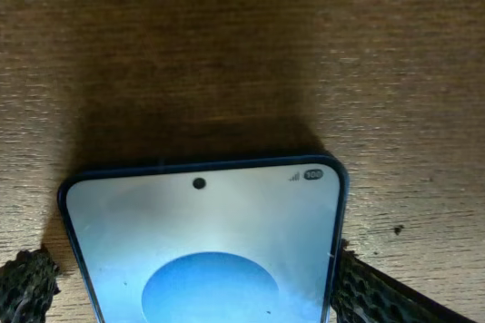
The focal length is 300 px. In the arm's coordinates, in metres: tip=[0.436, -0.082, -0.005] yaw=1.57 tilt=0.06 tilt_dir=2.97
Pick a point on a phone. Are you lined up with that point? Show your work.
Phone: pixel (205, 239)
Going straight down, the gripper lands at: (196, 268)
Gap right in the image ≈ 0.002 m
Gap up in the image ≈ 0.016 m
Image right, in the arm's axes = (cos(yaw), sin(yaw)) = (cos(1.57), sin(1.57)) = (0.001, 1.000)
Image up, in the arm's axes = (-sin(yaw), cos(yaw)) = (-1.000, 0.001)
Move = gap right * image right + gap up * image up = 0.002 * (0.001, 1.000) + 0.016 * (-1.000, 0.001) = (-0.016, 0.002) m
New position = tip + move = (0.436, -0.082) + (-0.016, 0.002) = (0.420, -0.080) m
Distance to move = sqrt((-0.016)^2 + 0.002^2) = 0.016 m
Lined up (within 0.02 m)? 0.016 < 0.02, so yes
